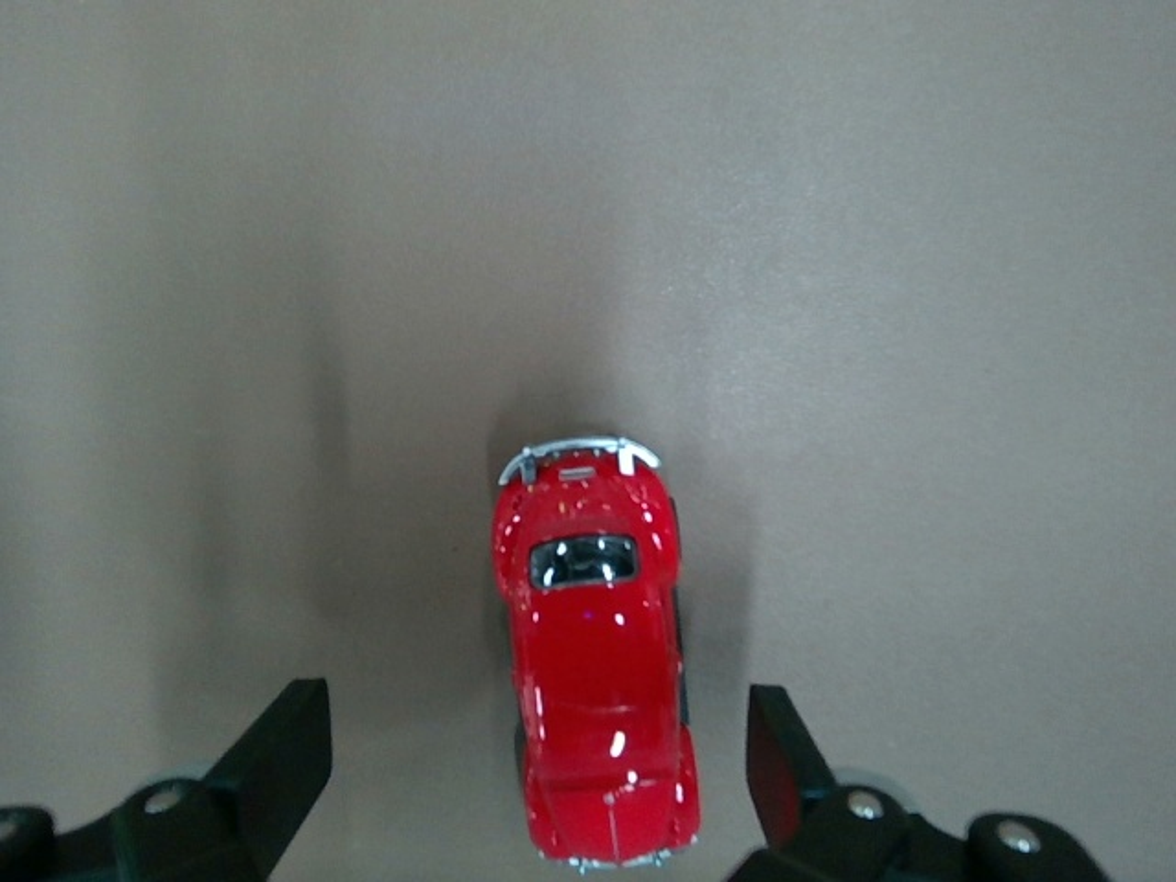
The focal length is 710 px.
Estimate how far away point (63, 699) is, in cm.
19.8
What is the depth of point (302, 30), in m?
0.173
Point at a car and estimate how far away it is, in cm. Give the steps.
Position in the image: (585, 550)
Opposite edges: (513, 658), (680, 646)
Size in the image = sqrt((680 - 513)^2 + (658 - 646)^2) = 167 px
Actual size: about 3.9 cm
Distance = focal length * actual size / size in the image = 710 * 3.9 / 167 = 16.6 cm
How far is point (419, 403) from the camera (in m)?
0.186
